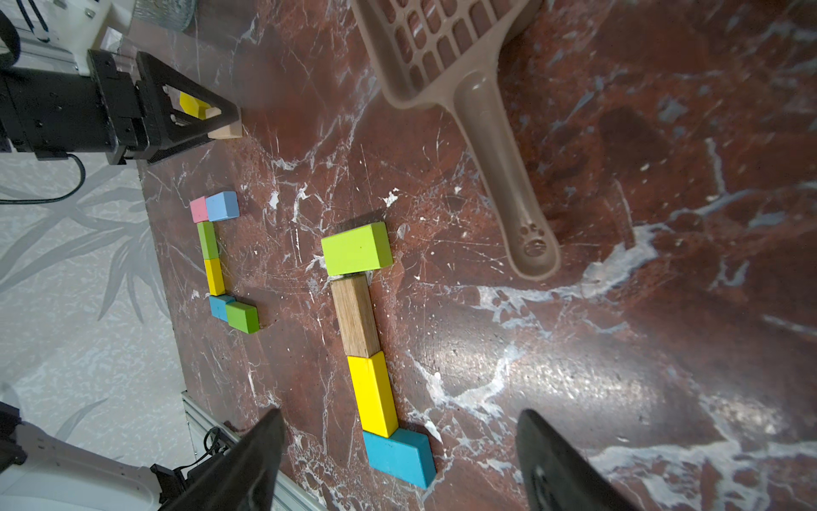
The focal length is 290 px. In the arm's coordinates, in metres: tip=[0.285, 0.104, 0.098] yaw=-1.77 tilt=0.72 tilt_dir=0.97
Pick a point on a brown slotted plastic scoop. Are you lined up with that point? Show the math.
Brown slotted plastic scoop: pixel (432, 43)
Spot straight below the gripper: (502, 323)
Error right in the image: about -0.049 m
Error up in the image: about 0.147 m
Image right, in the arm's axes = (cos(yaw), sin(yaw)) = (cos(-1.77), sin(-1.77)) = (-0.198, -0.980)
Image up, in the arm's axes = (-sin(yaw), cos(yaw)) = (0.980, -0.198)
Move = error right * image right + error up * image up = -0.049 * (-0.198, -0.980) + 0.147 * (0.980, -0.198) = (0.154, 0.019) m
Goal = tip + move = (0.285, 0.104) + (0.154, 0.019) = (0.439, 0.123) m
Length of the move = sqrt(0.154^2 + 0.019^2) = 0.155 m
Lined up (within 0.02 m)? 0.155 >= 0.02, so no
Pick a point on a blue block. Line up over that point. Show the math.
Blue block: pixel (401, 456)
Spot straight below the gripper: (502, 323)
Error right in the image: about -0.063 m
Error up in the image: about -0.114 m
Image right, in the arm's axes = (cos(yaw), sin(yaw)) = (cos(-1.77), sin(-1.77)) = (-0.198, -0.980)
Image up, in the arm's axes = (-sin(yaw), cos(yaw)) = (0.980, -0.198)
Move = error right * image right + error up * image up = -0.063 * (-0.198, -0.980) + (-0.114) * (0.980, -0.198) = (-0.099, 0.084) m
Goal = tip + move = (0.285, 0.104) + (-0.099, 0.084) = (0.186, 0.188) m
Length of the move = sqrt((-0.099)^2 + 0.084^2) = 0.130 m
Lined up already (within 0.02 m)? 0.130 >= 0.02, so no
